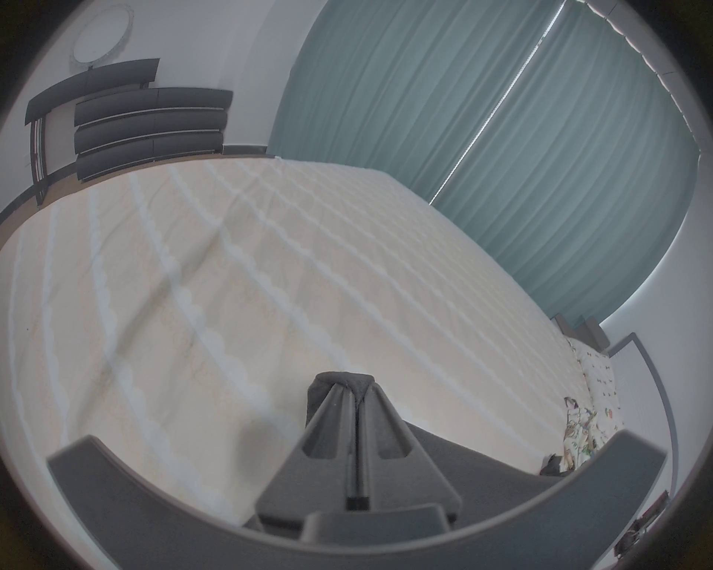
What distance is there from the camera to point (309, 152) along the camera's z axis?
1506mm

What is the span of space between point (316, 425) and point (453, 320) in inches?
12.20

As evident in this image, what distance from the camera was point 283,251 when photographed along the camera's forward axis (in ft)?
0.779

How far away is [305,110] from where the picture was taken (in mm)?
1306

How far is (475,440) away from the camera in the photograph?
169 millimetres

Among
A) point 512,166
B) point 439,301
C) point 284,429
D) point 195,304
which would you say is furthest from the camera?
point 512,166

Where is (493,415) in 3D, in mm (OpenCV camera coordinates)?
(198, 188, 204)

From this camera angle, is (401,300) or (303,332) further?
(401,300)

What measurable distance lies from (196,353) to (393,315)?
0.714 ft

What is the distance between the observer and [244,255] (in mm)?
203

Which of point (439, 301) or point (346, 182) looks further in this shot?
point (346, 182)

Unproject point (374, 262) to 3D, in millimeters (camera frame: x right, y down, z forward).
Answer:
(31, -35, 311)

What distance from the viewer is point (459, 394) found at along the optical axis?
0.682ft

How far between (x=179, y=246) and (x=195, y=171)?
0.227m

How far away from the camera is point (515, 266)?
110.3cm

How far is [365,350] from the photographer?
196 millimetres

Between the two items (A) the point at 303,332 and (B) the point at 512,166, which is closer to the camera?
(A) the point at 303,332

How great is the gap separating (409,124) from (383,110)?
0.229 m

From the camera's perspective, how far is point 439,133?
3.213 feet

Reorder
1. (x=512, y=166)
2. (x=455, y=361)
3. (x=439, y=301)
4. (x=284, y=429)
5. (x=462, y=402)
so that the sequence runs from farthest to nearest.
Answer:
(x=512, y=166)
(x=439, y=301)
(x=455, y=361)
(x=462, y=402)
(x=284, y=429)

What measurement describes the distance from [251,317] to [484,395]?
0.318 meters

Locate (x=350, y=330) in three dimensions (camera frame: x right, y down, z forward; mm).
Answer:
(-5, 49, 204)

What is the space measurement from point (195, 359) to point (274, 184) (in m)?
0.355
